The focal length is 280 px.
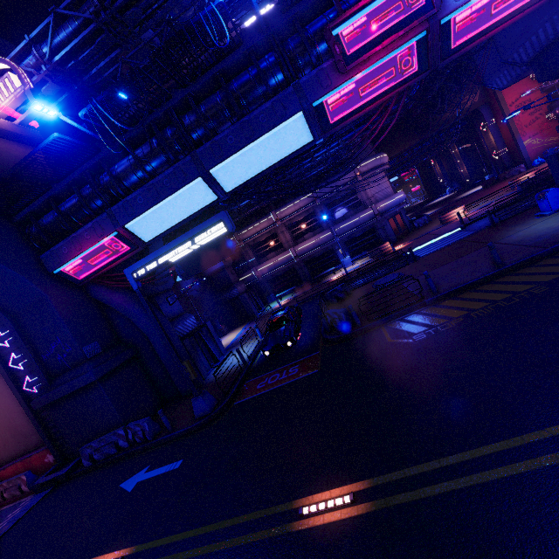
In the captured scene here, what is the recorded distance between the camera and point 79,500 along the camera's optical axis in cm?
1109

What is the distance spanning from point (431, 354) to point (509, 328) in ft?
7.19

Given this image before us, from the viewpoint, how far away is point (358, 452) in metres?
6.50

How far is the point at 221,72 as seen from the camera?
1119 centimetres

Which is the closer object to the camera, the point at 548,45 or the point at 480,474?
the point at 480,474

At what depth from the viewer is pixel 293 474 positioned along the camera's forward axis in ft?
22.5

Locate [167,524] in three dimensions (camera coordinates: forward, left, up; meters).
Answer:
(7.39, 2.97, -6.48)

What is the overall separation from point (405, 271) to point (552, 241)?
7.29m

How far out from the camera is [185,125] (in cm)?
1202

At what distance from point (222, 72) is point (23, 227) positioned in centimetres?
1266

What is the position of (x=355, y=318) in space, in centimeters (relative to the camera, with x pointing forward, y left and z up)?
(1308, -358, -182)

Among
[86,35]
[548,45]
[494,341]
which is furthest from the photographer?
[86,35]

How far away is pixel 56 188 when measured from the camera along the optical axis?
1325 centimetres

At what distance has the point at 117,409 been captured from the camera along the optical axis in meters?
14.1

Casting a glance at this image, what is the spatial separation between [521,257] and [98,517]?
1842cm

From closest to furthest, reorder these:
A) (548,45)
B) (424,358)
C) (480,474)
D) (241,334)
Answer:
1. (480,474)
2. (424,358)
3. (548,45)
4. (241,334)

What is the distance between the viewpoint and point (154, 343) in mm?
15891

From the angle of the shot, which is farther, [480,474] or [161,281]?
[161,281]

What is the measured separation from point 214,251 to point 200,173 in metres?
3.71

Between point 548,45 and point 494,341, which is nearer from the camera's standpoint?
point 494,341

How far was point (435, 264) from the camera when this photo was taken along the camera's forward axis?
16.3 meters

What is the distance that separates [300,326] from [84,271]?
12388 mm

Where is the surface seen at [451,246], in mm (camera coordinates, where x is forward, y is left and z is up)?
(18125, -11130, 2124)
